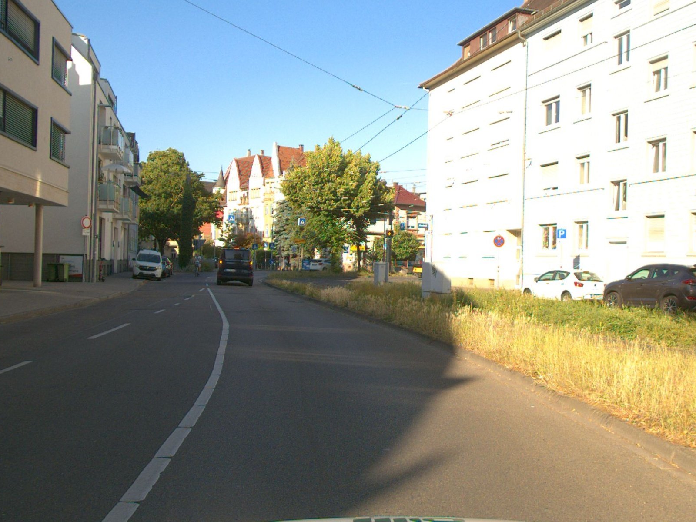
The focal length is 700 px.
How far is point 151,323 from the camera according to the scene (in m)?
16.9

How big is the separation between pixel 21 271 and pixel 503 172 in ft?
86.0

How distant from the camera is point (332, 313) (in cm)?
2005

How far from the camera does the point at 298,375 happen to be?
954cm

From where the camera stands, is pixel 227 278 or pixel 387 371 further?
pixel 227 278

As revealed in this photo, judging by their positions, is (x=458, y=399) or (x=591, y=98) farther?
(x=591, y=98)

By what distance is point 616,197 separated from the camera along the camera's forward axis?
101 ft

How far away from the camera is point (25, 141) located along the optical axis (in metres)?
24.9

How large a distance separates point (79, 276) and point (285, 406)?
103 feet

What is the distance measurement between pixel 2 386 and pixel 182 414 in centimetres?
309

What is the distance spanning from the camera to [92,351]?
1197 centimetres

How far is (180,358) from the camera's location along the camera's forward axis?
36.3ft

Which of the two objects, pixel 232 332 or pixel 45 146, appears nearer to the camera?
pixel 232 332

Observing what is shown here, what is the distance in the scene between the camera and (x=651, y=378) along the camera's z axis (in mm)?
6852

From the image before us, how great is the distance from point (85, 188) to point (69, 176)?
550 centimetres

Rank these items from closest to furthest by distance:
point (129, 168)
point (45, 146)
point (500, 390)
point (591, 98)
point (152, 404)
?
point (152, 404) → point (500, 390) → point (45, 146) → point (591, 98) → point (129, 168)

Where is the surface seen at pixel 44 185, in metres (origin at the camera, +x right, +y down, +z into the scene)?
(-11.50, -2.75, 27.03)

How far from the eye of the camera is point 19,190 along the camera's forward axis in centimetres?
2439

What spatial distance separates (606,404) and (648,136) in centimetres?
2471

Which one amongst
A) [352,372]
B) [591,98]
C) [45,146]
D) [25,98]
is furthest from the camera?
[591,98]

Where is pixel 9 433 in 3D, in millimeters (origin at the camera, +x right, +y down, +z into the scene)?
(-3022, 1471, 6391)

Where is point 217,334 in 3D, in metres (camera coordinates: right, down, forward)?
(-2.66, 1.43, 14.50)

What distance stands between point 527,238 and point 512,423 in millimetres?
31500
